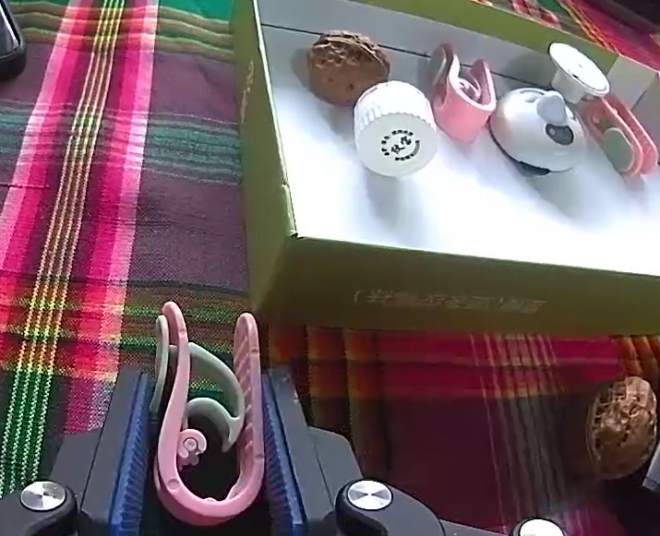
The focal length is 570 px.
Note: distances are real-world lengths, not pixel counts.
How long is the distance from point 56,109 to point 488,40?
0.193m

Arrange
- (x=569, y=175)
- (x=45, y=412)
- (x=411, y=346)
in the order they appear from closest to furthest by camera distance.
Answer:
(x=45, y=412) < (x=411, y=346) < (x=569, y=175)

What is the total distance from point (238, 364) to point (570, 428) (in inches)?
4.11

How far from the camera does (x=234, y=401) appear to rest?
125 mm

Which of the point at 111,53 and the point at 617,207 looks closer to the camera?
the point at 111,53

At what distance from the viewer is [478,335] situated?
6.54 inches

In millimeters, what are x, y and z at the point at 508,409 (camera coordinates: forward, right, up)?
(156, 53, -40)

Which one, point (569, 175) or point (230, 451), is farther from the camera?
point (569, 175)

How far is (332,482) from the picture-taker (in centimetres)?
8.6

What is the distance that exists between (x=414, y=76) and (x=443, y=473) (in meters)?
0.166

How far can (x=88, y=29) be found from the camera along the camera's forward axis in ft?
0.642

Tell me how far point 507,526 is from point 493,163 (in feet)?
0.450

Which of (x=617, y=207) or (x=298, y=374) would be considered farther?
(x=617, y=207)

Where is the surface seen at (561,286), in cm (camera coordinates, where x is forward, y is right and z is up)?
(14.8, 6.4, -0.5)

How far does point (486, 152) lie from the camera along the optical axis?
0.728ft

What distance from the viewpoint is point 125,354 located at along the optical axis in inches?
5.03

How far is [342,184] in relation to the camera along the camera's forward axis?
7.20 inches

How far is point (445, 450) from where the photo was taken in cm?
14.2

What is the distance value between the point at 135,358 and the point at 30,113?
0.306 feet

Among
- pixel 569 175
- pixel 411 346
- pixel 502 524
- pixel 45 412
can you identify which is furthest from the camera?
pixel 569 175

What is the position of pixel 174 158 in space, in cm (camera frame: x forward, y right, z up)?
(16.8, -4.7, 3.4)

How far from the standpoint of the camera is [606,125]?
0.845ft

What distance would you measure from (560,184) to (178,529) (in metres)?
0.197
